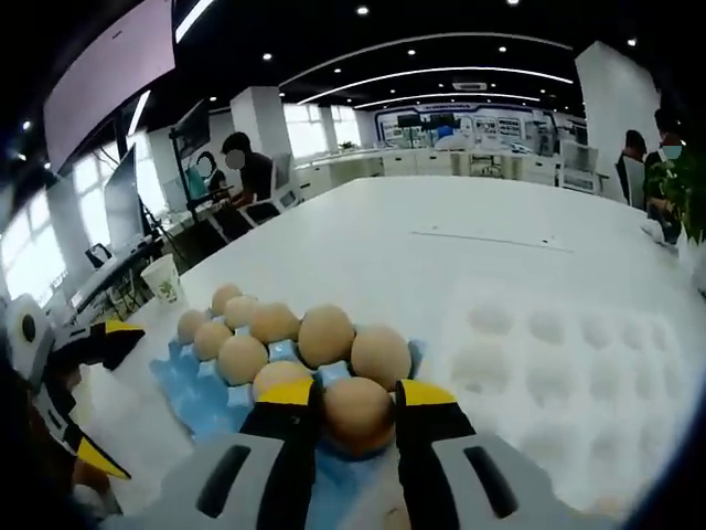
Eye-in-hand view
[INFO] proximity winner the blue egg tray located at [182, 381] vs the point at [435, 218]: the blue egg tray located at [182, 381]
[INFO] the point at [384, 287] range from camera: 10.9 in
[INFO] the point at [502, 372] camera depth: 4.6 in
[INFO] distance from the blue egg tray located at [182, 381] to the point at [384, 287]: 9.7 in
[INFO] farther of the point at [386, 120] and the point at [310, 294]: the point at [386, 120]
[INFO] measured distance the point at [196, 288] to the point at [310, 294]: 10.1 in
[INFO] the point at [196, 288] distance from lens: 14.5 in
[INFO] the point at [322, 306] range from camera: 6.5 in
